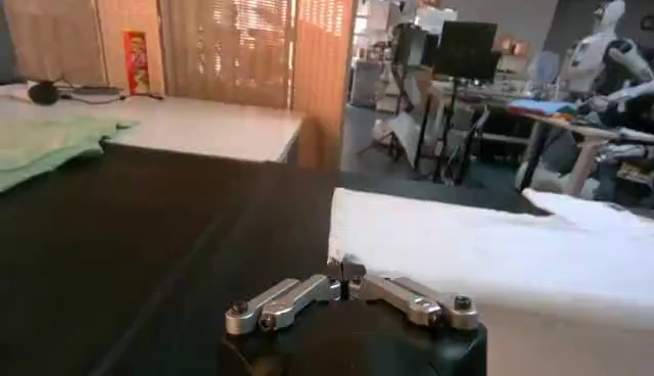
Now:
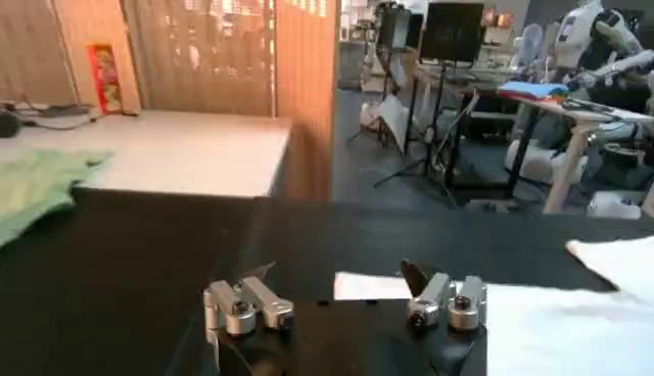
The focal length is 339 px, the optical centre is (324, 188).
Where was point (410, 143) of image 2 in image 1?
[420, 160]
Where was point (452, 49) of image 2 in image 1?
[465, 66]
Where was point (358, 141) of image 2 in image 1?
[369, 154]
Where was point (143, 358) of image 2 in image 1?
[160, 256]
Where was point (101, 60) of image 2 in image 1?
[135, 46]
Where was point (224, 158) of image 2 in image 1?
[240, 134]
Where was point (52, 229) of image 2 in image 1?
[84, 168]
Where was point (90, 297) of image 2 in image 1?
[116, 214]
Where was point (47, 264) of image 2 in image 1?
[79, 190]
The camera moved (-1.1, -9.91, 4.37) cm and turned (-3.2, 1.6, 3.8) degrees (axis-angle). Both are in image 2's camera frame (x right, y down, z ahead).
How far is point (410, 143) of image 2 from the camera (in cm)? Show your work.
Match in image 1: (420, 160)
Lens distortion: small
Without the rotation = (420, 160) rotated by (3.2, -1.6, -3.8) degrees = (408, 135)
Parallax in y = 135 − 143 = -8 px, too small to triangulate
Estimated depth ≈ 360.3 cm
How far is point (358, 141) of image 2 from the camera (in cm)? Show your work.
Match in image 1: (369, 154)
Lens distortion: small
Without the rotation = (369, 154) rotated by (3.2, -1.6, -3.8) degrees = (357, 132)
Parallax in y = 132 − 141 = -9 px, too small to triangulate
Estimated depth ≈ 364.8 cm
